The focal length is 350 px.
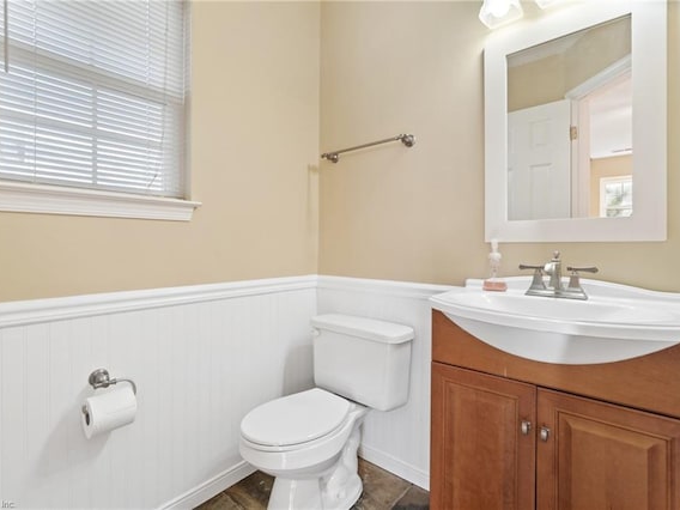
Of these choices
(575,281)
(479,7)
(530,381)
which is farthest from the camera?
(479,7)

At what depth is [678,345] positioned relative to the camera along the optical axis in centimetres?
74

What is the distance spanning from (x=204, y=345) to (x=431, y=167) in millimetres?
1261

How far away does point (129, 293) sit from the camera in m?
1.32

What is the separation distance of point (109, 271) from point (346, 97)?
1.39m

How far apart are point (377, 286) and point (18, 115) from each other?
4.76 ft

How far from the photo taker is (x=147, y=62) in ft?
4.66

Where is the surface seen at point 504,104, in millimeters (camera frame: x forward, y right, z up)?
(1346, 643, 586)

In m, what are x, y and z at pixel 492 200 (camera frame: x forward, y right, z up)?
(1.36, 0.60, 0.21)

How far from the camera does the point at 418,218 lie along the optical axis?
1603 mm

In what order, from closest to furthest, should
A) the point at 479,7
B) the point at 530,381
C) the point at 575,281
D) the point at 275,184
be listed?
the point at 530,381 → the point at 575,281 → the point at 479,7 → the point at 275,184

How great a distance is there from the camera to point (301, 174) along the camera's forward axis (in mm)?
1955

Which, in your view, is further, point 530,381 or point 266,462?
point 266,462

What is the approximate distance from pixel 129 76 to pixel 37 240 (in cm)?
69

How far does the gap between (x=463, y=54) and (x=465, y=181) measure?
53 centimetres

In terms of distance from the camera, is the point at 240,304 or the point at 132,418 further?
the point at 240,304

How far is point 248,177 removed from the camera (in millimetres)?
1694

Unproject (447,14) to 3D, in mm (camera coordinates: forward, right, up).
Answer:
(1504, 466, 1038)

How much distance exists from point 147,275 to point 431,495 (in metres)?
1.27

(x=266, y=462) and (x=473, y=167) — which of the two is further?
(x=473, y=167)

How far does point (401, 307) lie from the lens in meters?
1.64

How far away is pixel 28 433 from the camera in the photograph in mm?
1115

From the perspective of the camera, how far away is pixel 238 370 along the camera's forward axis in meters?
1.66
